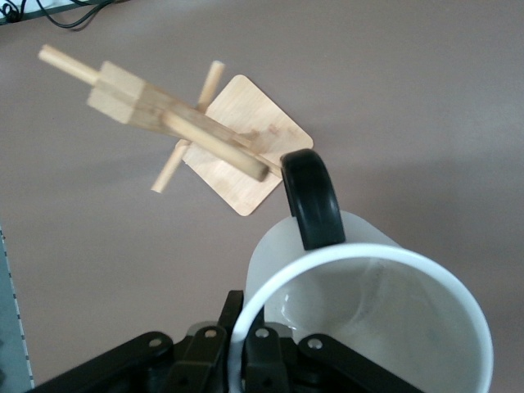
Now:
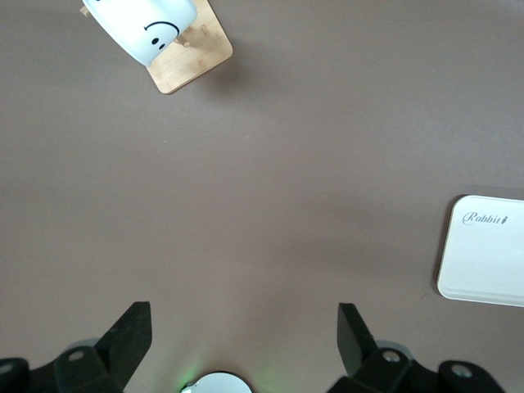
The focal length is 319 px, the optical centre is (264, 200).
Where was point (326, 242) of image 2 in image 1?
[508, 341]
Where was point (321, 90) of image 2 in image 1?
[438, 152]
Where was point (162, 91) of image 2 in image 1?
[243, 214]
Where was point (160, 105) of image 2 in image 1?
[244, 229]
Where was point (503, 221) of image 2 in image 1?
out of view
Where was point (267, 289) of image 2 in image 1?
out of view
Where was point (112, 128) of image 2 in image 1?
[197, 272]
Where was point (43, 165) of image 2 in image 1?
[132, 334]
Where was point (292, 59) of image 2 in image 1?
[389, 127]
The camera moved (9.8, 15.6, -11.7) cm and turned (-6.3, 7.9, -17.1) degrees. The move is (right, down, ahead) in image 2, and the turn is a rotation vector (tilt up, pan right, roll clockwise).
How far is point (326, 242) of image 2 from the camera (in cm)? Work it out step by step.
Match in image 1: (508, 341)
Lens distortion: small
Corrected for the turn = (508, 341) rotated by (6.3, -7.9, 17.1) degrees = (396, 343)
Parallax in y = 343 - 242 = 101 px
Pixels from centre = 343 - 200 = 143 px
Depth = (focal length · move down - pixels from centre · move ahead) / parallax = (319 · 15.6 - 143 · (-11.7)) / 101 = (4976.4 - (-1673.1)) / 101 = 6649.5 / 101 = 65.8 cm
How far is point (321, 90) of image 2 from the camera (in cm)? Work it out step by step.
Match in image 1: (438, 152)
Lens distortion: small
Corrected for the turn = (438, 152) rotated by (6.3, -7.9, 17.1) degrees = (398, 165)
Parallax in x = 398 - 321 = 77 px
Pixels from centre = 398 - 264 = 134 px
Depth = (focal length · move right - pixels from centre · move ahead) / parallax = (319 · 9.8 - 134 · (-11.7)) / 77 = (3126.2 - (-1567.8)) / 77 = 4694 / 77 = 61.0 cm
